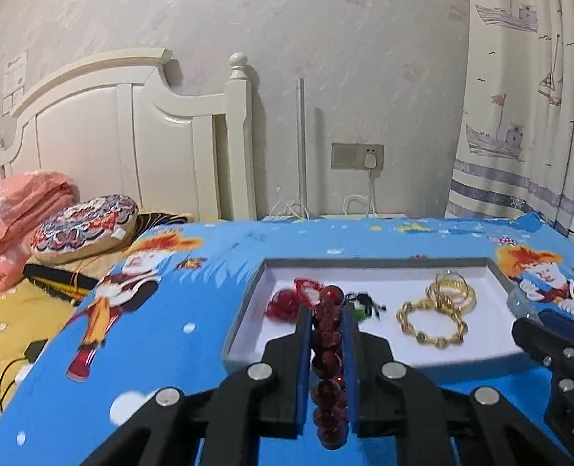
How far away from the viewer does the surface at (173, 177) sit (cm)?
Roughly 101.1cm

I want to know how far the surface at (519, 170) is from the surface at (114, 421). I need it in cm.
Roughly 90.3cm

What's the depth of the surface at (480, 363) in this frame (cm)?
Roughly 18.2cm

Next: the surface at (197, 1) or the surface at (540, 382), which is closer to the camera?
The surface at (540, 382)

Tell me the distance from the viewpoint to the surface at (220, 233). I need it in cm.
Roughly 49.9cm

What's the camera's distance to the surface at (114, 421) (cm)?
Roughly 18.0cm

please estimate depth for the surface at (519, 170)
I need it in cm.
Roughly 59.5cm

